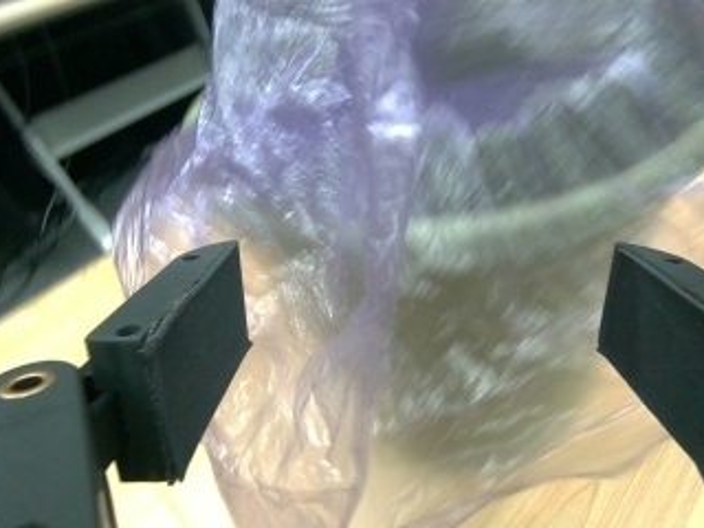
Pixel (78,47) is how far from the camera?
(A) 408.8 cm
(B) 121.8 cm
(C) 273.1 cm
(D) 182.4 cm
D
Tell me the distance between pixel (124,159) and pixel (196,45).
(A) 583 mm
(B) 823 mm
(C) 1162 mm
A
